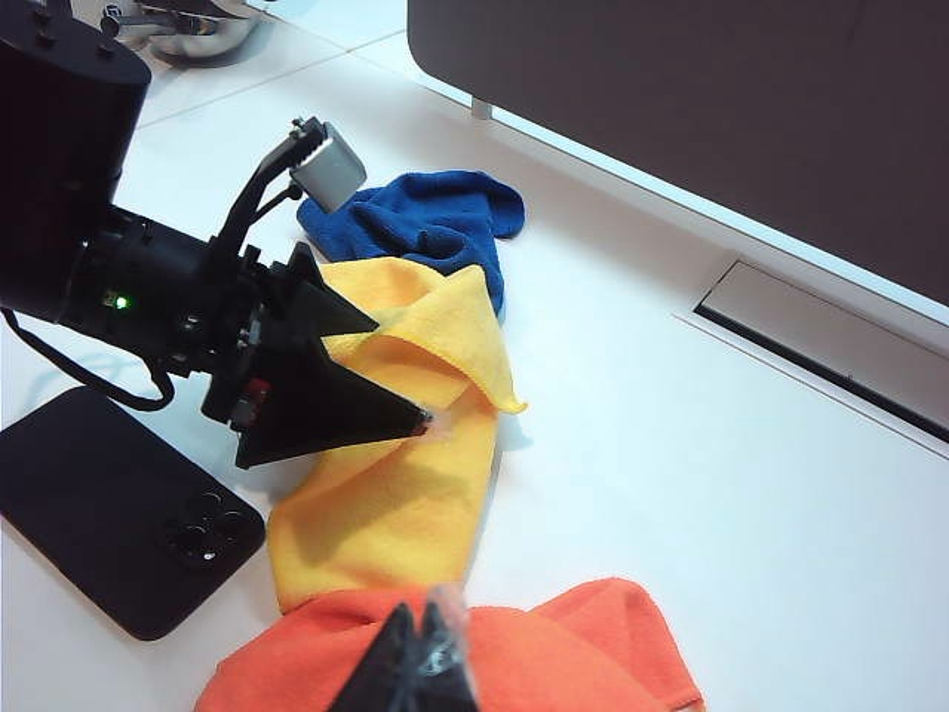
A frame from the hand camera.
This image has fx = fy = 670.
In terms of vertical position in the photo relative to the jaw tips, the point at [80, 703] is further down.
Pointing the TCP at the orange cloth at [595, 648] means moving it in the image down.
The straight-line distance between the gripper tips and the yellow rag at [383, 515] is 26.4 cm.
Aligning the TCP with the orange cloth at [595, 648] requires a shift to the right.
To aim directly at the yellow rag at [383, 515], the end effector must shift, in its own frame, down.
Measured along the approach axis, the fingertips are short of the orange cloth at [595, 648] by 13.0 cm.
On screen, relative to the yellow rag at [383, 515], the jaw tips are lower.
